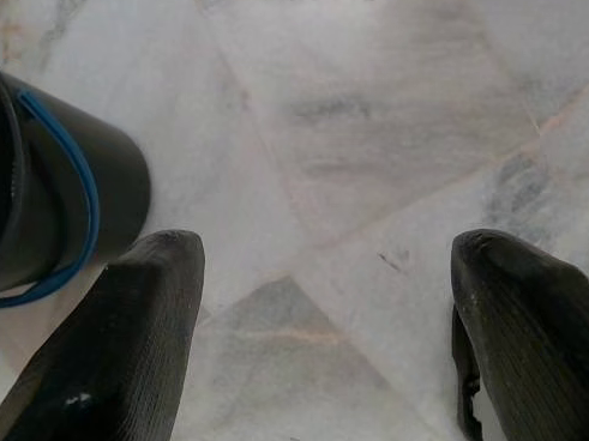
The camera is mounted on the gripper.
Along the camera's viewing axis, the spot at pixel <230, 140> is 69.7 cm out.
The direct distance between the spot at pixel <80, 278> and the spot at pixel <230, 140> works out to 33.0 cm.
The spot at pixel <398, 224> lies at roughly 63.9 cm from the camera.
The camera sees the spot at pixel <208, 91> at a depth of 70.7 cm.
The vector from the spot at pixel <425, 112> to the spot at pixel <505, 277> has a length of 59.3 cm.
